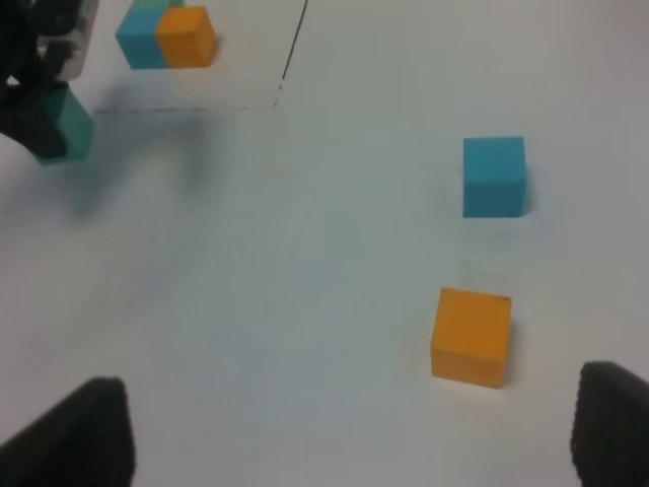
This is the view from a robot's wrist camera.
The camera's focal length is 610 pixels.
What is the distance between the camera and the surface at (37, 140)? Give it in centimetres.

41.0

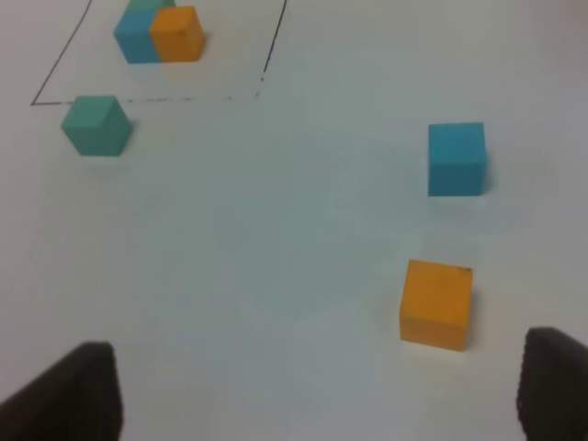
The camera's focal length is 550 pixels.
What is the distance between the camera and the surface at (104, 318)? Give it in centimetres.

42.6

